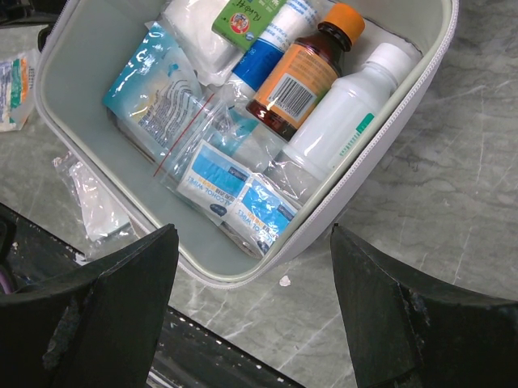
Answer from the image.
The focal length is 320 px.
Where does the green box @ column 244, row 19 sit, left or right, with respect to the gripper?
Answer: To line up with the green box @ column 244, row 19, the gripper must shift left.
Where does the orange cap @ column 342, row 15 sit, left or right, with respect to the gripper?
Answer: To line up with the orange cap @ column 342, row 15, the gripper must shift right.
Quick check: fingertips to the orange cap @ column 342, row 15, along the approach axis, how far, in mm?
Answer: Measured along the approach axis, the fingertips are short of the orange cap @ column 342, row 15 by 153 millimeters.
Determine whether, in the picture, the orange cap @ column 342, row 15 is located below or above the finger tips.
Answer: The orange cap @ column 342, row 15 appears above the finger tips in the picture.
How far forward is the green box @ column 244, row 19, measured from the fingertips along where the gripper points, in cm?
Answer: Projected onto the approach axis, the distance from the fingertips to the green box @ column 244, row 19 comes to 18.2 centimeters.
